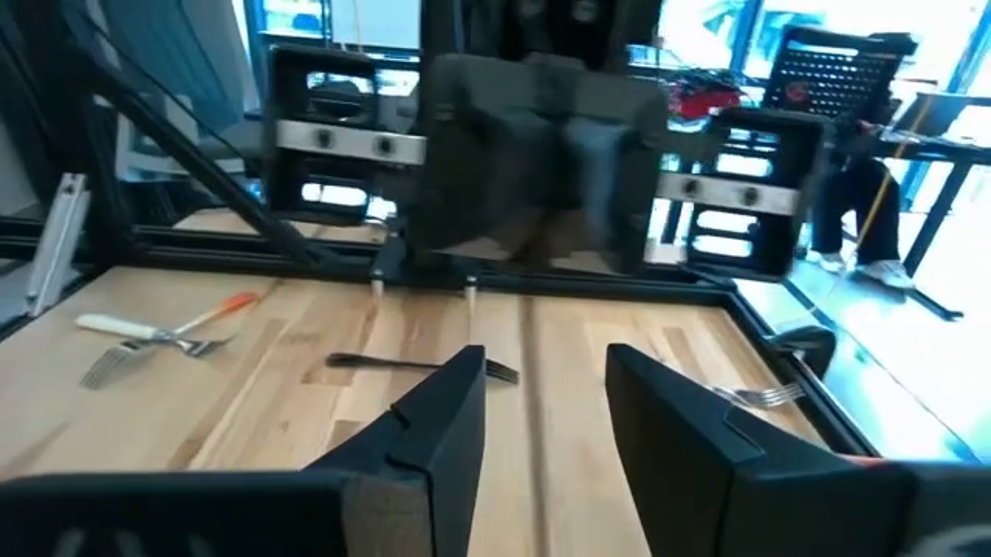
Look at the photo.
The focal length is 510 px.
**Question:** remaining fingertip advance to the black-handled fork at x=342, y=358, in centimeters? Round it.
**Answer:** ~32 cm

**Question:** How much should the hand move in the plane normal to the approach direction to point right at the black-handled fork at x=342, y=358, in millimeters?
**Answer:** Left: 162 mm, down: 178 mm

